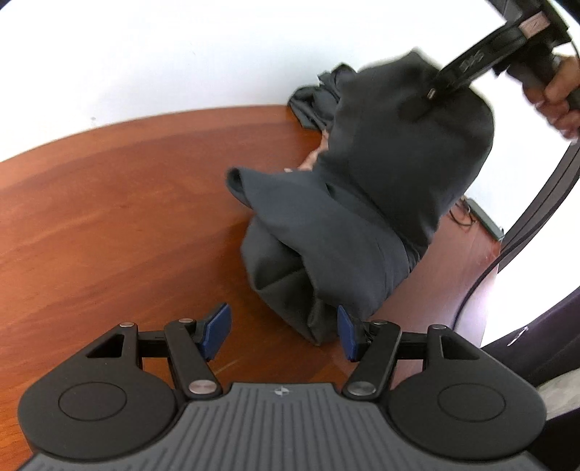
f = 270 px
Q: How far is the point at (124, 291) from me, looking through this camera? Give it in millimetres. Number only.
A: 242
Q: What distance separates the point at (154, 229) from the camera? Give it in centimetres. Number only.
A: 30.3
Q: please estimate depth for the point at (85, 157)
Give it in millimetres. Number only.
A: 349
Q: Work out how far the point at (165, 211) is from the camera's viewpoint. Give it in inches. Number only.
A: 12.9
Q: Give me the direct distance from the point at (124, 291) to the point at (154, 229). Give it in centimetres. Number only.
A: 9.1
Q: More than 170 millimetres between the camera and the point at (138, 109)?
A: yes
